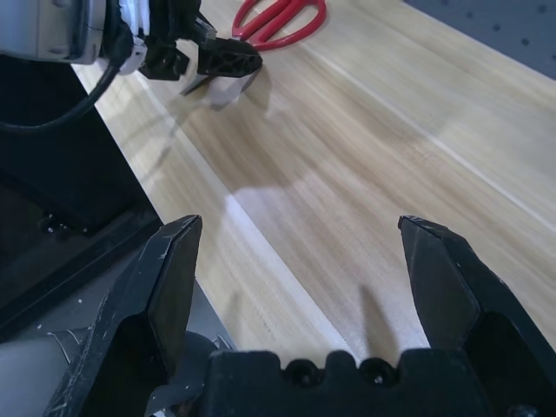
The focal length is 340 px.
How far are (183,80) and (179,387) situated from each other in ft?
1.01

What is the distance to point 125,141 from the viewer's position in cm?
29.7

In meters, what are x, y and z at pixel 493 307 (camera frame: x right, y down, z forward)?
(0.049, 0.022, 0.076)

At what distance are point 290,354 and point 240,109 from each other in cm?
19.6

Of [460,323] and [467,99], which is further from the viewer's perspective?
[467,99]

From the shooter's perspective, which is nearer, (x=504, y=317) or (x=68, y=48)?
(x=504, y=317)

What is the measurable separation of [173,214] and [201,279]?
0.06 metres

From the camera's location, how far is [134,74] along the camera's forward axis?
1.119ft

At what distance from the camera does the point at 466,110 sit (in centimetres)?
24.3

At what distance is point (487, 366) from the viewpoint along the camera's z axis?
0.08 metres

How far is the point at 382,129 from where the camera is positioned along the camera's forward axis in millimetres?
250

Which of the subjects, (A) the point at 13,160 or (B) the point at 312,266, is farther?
(A) the point at 13,160

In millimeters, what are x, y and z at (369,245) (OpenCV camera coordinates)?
(58, 24, 210)

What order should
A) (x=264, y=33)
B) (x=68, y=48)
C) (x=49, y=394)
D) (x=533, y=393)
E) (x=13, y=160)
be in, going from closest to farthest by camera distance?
(x=533, y=393) → (x=68, y=48) → (x=49, y=394) → (x=264, y=33) → (x=13, y=160)

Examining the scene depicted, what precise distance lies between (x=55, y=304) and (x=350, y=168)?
3.158 ft

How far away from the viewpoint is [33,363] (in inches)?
9.80

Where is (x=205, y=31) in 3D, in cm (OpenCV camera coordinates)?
(-4.9, -12.3, 23.9)

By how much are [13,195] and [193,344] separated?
1056mm

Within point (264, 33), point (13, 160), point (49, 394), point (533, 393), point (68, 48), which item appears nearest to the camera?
point (533, 393)

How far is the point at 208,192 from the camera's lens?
0.25m

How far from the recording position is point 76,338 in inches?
10.81

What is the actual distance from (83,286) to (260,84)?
0.85 metres

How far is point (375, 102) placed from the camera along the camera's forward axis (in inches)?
10.37
